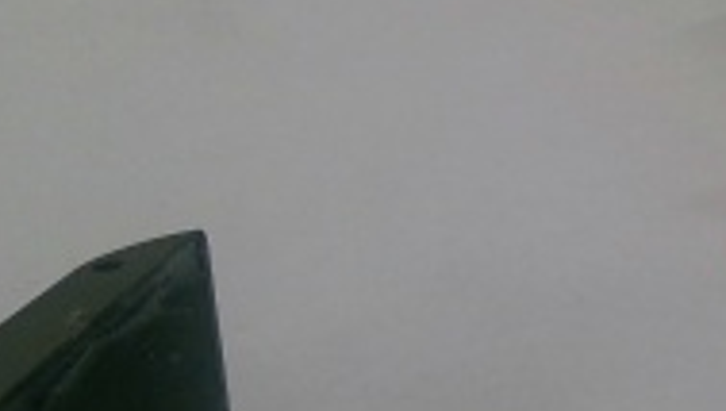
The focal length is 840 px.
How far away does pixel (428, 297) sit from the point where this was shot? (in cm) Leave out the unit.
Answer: 18
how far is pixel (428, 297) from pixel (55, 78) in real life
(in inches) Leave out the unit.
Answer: 5
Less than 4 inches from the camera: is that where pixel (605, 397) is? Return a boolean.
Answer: false
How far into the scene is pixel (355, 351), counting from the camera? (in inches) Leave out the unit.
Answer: 7
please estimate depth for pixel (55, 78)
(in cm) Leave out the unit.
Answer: 26
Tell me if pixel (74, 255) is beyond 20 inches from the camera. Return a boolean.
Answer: false
